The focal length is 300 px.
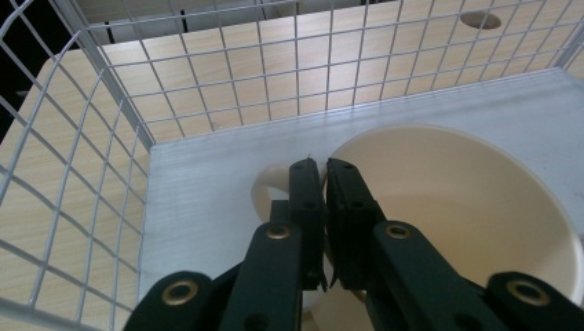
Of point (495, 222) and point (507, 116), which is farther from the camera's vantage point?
point (507, 116)

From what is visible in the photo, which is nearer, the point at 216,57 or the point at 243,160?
the point at 243,160

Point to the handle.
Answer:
[266,188]

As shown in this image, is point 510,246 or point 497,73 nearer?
point 510,246

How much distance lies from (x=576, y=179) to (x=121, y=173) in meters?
0.349

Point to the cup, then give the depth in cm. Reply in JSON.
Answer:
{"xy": [467, 221], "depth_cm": 17.3}

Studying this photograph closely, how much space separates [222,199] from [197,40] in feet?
0.847

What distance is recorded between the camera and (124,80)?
0.333 meters

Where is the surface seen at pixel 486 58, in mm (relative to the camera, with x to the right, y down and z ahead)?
(209, -115, 319)

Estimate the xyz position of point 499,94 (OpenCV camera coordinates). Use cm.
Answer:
(18.9, -6.5, 27.1)

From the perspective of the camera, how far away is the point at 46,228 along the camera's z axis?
0.723 ft

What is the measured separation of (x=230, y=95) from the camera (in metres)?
0.306

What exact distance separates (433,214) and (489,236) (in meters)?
0.032

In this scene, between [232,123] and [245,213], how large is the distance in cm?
10.0

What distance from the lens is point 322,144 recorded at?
242mm

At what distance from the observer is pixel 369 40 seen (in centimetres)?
35.6

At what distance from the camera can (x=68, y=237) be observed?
0.215 meters

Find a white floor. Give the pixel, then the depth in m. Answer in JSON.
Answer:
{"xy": [207, 200], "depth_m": 0.213}

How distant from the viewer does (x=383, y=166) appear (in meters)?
0.180

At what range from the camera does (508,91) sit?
0.273 metres
